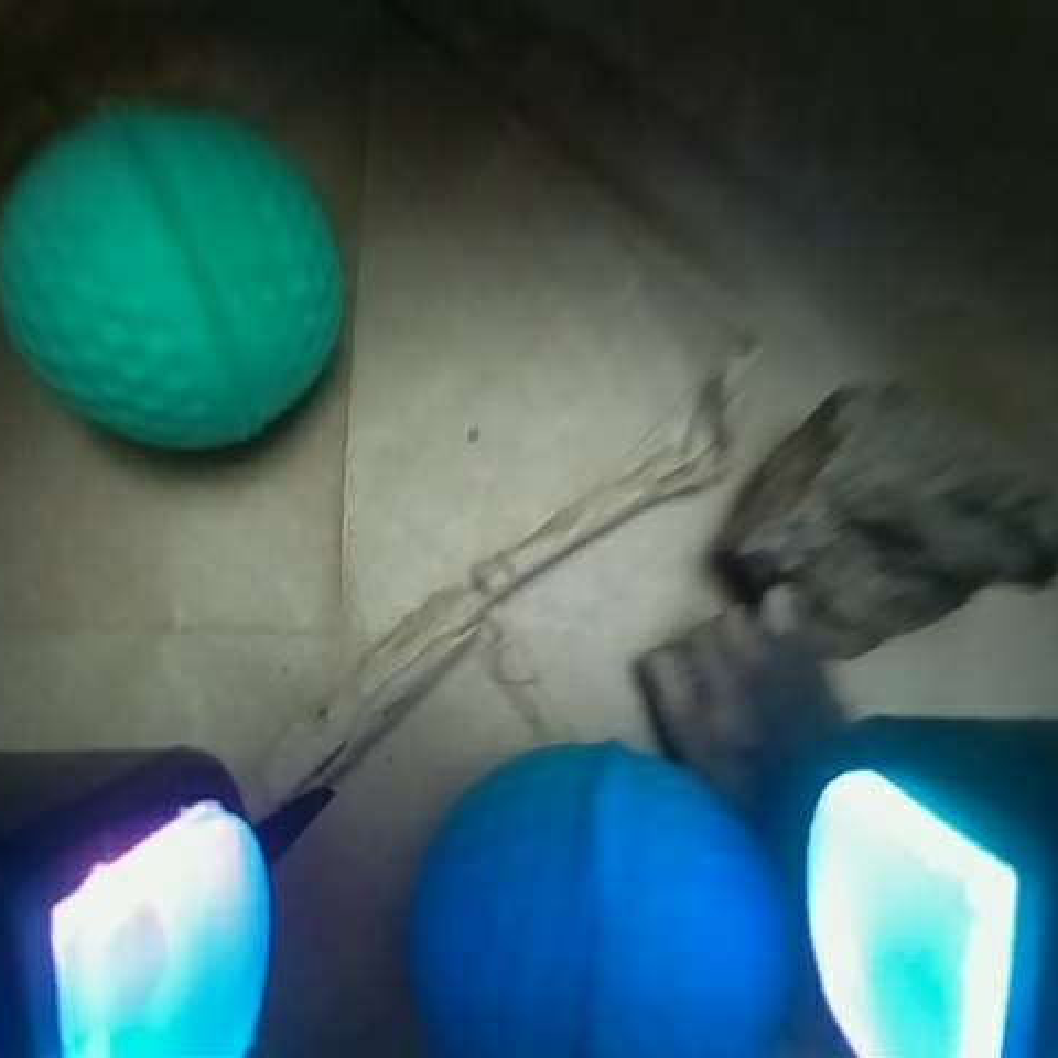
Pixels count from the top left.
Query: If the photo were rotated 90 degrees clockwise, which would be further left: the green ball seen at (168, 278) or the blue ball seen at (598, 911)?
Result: the blue ball
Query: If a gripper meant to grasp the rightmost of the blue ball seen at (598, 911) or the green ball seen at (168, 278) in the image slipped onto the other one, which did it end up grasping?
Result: the green ball
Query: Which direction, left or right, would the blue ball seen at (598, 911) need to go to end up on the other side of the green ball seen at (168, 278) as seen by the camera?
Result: left
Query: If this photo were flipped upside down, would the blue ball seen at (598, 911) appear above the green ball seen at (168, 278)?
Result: yes
